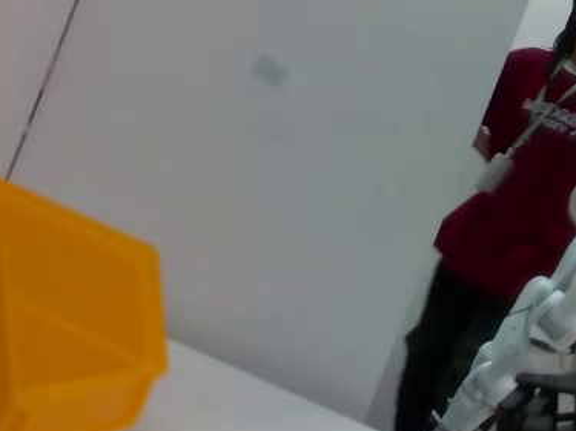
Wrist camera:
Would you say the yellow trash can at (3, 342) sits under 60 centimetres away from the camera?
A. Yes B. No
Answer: A.
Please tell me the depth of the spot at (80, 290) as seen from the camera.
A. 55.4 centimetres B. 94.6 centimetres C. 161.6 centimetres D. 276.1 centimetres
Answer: A.
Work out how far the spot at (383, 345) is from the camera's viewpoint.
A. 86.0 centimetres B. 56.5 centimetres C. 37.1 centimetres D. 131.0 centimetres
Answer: A.
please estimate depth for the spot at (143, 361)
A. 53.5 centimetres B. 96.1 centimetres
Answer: A.
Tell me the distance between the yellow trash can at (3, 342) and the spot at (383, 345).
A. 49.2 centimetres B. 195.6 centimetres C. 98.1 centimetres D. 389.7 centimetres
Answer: A.
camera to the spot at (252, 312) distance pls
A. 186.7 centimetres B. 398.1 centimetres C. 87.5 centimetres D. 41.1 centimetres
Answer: C.
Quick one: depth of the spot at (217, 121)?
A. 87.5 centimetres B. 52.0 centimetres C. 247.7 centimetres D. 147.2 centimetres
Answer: A.
